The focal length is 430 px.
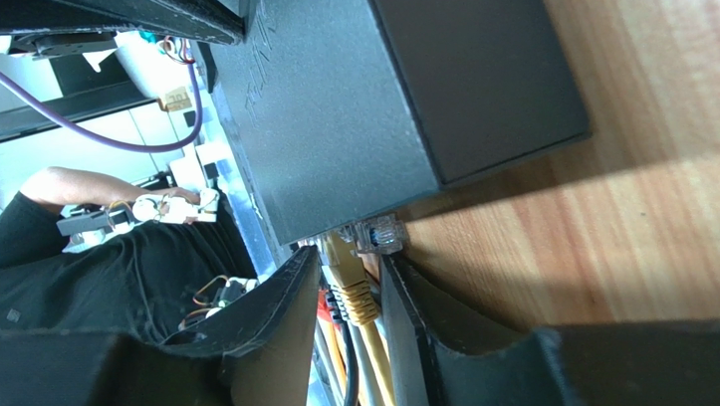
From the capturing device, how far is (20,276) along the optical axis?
90.2 cm

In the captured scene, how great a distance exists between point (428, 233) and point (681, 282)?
66mm

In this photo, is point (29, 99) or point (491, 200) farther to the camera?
point (29, 99)

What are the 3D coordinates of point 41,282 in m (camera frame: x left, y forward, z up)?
(0.677, 0.898, -0.168)

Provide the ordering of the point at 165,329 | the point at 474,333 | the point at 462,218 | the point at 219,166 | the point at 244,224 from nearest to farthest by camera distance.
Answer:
the point at 474,333 < the point at 462,218 < the point at 244,224 < the point at 219,166 < the point at 165,329

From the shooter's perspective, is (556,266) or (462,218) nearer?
(556,266)

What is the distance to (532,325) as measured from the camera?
0.089 m

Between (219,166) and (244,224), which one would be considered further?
(219,166)

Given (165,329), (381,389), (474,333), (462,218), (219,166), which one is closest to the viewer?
(474,333)

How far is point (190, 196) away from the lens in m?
0.978

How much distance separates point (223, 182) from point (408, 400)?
753 mm

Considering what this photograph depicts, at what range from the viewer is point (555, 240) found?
7.4 cm

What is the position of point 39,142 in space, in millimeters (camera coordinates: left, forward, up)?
(2744, 3622, 516)

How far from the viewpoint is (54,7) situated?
0.110 metres

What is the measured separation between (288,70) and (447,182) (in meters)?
0.056

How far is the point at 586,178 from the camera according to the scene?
0.209 ft

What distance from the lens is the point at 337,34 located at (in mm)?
63

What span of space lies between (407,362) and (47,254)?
1.121m

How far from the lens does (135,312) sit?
89.8 centimetres

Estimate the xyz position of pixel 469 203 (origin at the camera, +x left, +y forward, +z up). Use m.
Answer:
(-0.024, 0.094, 0.000)

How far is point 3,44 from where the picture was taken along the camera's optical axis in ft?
1.107

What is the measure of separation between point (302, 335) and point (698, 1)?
0.084m
